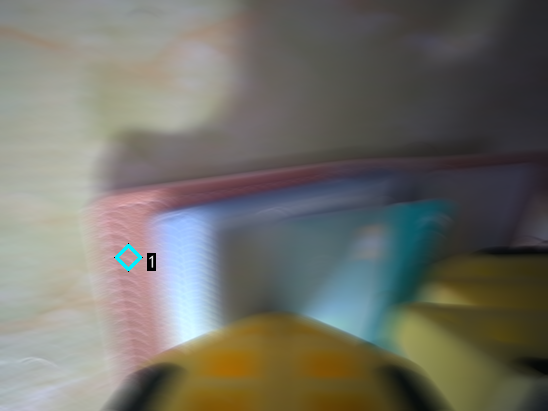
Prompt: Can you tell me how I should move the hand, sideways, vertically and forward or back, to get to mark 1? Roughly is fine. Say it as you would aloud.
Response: Three centimetres to the left; three centimetres up; one centimetre back

